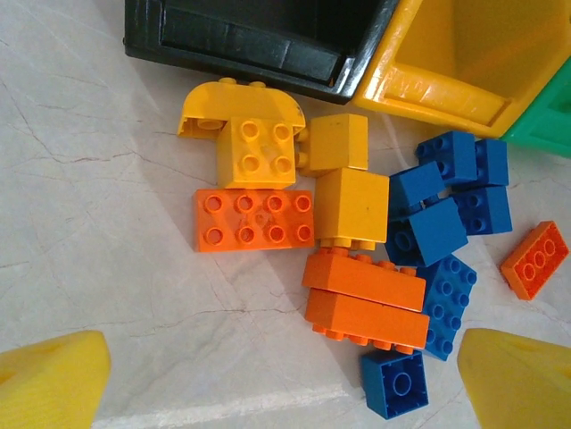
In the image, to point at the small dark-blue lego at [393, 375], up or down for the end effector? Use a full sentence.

From the wrist cam's viewpoint, getting the tool on the small dark-blue lego at [393, 375] means going down.

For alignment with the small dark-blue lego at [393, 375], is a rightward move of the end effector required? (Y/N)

Y

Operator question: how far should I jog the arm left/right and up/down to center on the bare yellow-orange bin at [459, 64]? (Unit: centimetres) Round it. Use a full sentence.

The end effector points straight at the bare yellow-orange bin at [459, 64] after shifting 14 cm right and 6 cm up.

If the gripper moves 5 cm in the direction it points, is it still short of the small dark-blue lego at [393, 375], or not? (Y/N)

Y

